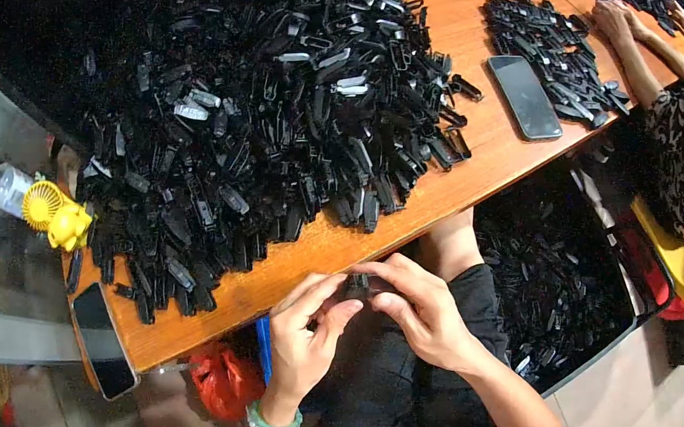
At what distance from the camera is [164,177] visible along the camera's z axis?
1.235 ft

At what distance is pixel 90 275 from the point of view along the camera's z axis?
401mm

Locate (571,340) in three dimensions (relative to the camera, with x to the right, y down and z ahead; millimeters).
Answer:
(558, 301, 613)

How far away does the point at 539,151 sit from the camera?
413 mm

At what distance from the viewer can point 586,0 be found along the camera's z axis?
55.4cm

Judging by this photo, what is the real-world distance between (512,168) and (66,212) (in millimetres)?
641

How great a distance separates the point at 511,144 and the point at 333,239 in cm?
28.5

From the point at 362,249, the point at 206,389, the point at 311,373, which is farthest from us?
the point at 206,389

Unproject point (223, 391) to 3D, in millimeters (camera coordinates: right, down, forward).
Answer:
(-334, 488, 778)

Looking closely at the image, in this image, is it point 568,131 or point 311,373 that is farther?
point 568,131

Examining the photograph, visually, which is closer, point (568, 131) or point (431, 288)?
point (431, 288)

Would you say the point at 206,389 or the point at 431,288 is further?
the point at 206,389

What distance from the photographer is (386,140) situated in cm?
38.8

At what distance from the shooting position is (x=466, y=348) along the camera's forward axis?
0.258 meters

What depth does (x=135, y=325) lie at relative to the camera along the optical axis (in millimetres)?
380

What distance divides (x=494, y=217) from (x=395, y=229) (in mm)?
491

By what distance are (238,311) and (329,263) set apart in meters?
0.128

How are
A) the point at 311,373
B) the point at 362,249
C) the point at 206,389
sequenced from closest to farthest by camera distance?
the point at 311,373 → the point at 362,249 → the point at 206,389

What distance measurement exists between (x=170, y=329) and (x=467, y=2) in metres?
0.780

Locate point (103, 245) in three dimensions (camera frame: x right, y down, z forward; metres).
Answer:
(-0.362, 0.043, 0.404)

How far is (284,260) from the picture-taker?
39.1 cm

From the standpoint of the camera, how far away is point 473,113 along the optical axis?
0.437m

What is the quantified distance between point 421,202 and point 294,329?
22.5 cm
